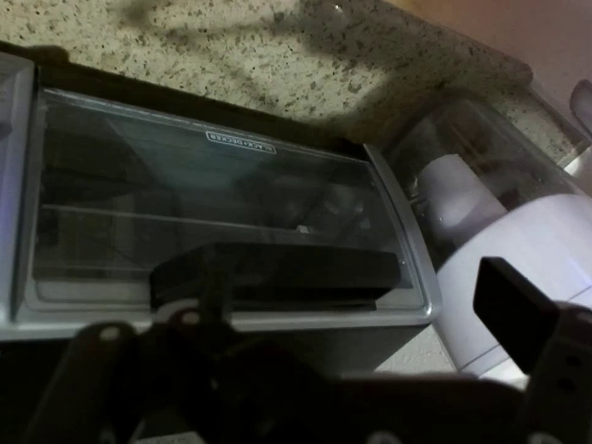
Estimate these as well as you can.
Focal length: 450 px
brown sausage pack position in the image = can't see any brown sausage pack
